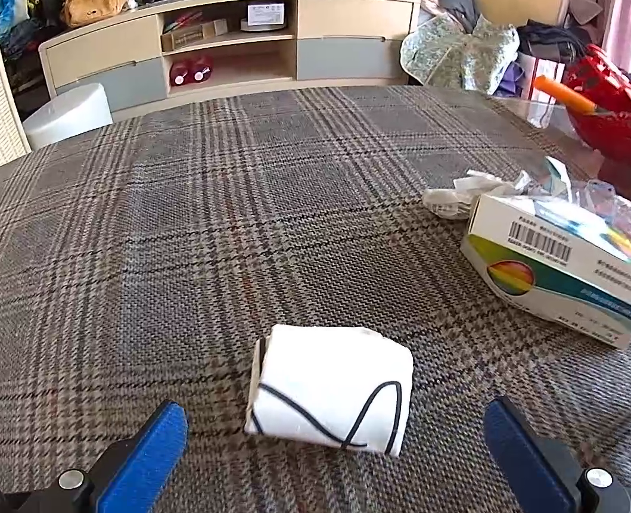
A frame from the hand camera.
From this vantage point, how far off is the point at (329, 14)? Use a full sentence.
The picture puts the point at (329, 14) at a depth of 116 centimeters.
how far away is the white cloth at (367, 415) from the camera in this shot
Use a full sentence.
Seen from the camera, the white cloth at (367, 415) lies at a depth of 12 centimeters.
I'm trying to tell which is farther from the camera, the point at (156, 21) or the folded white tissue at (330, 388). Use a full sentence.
Looking at the point at (156, 21) and the folded white tissue at (330, 388), the one further back is the point at (156, 21).
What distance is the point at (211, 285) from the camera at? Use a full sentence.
Seen from the camera, the point at (211, 285) lies at a depth of 20 centimeters.
